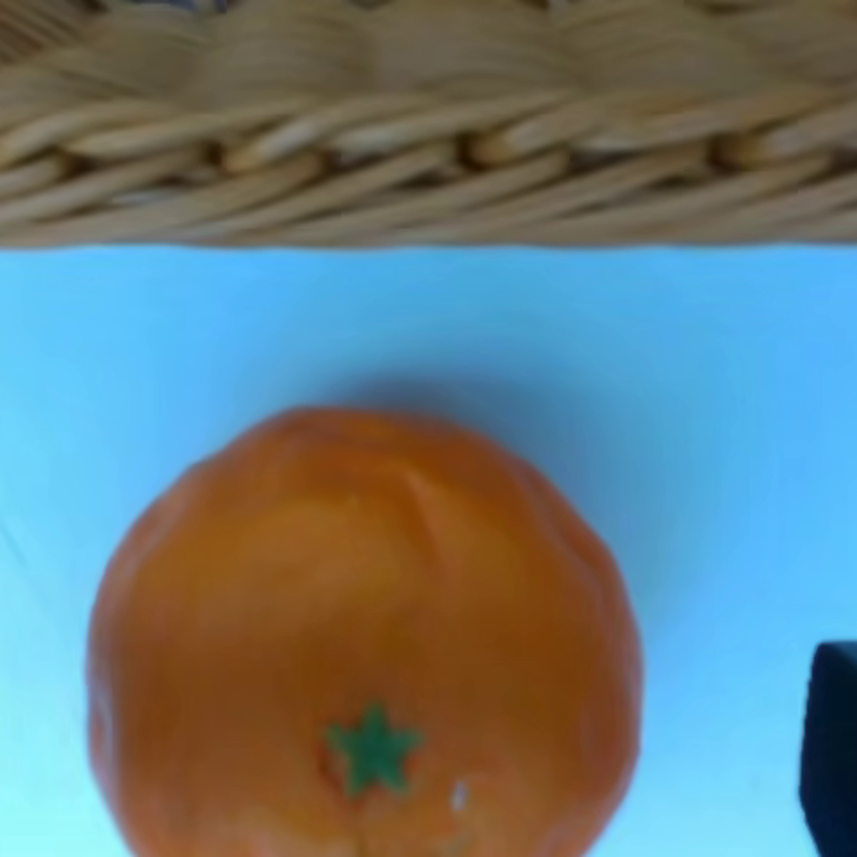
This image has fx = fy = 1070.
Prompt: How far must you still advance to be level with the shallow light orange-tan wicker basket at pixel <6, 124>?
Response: Looking down the gripper's axis, the fingertips are behind the shallow light orange-tan wicker basket at pixel <6, 124> by 11 millimetres.

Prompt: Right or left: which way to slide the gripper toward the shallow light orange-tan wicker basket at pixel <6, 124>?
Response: To center on the shallow light orange-tan wicker basket at pixel <6, 124>, the arm must translate left.

